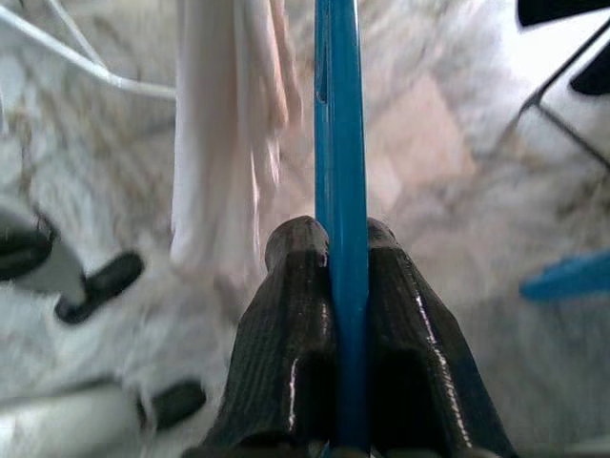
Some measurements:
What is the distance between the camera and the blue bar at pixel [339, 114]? 7.2 cm.
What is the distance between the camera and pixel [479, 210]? 89.2 cm.
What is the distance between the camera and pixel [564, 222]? 90.0 cm.
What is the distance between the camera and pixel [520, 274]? 84.9 cm.
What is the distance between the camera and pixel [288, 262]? 7.0 cm.
